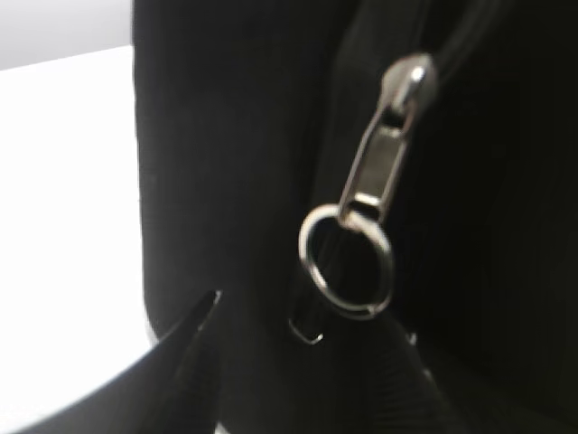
- Checking: how far is the spot at pixel (8,268) from the spot at pixel (41,81) (cm)?
- 17.2 centimeters
- Estimate the distance that separates the spot at pixel (40,33) and the spot at pixel (41,51). I need it in cm.
- 1.6 centimeters
- Please determine how far apart the spot at pixel (17,14) and the spot at pixel (2,199) are. I need it in cm.
- 22.5 centimeters
- Which has the larger depth value, the spot at pixel (8,268) or the spot at pixel (41,51)?
- the spot at pixel (41,51)
- Range to the spot at pixel (40,33) (cm)?
- 38.7 centimeters
- Give me the range from the camera to the spot at pixel (2,199). I need it in cm.
- 23.1 centimeters
